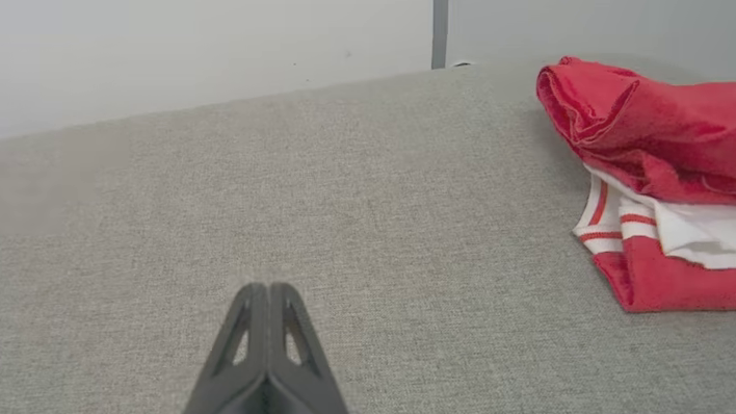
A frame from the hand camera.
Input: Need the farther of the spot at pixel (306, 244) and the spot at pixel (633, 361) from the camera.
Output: The spot at pixel (306, 244)
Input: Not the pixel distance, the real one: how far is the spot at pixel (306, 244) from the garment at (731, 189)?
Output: 19.1 centimeters
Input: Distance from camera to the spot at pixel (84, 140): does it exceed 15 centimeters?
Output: Yep
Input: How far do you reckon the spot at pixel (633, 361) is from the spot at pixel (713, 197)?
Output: 9.2 centimeters
